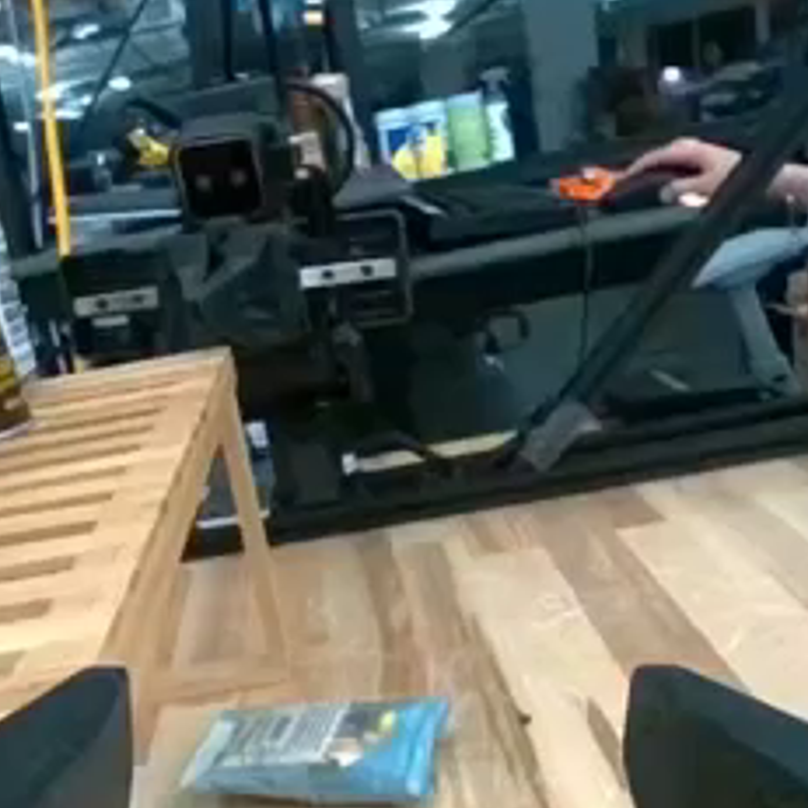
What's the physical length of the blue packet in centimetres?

10.1 cm

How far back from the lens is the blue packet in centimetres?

45.9 cm

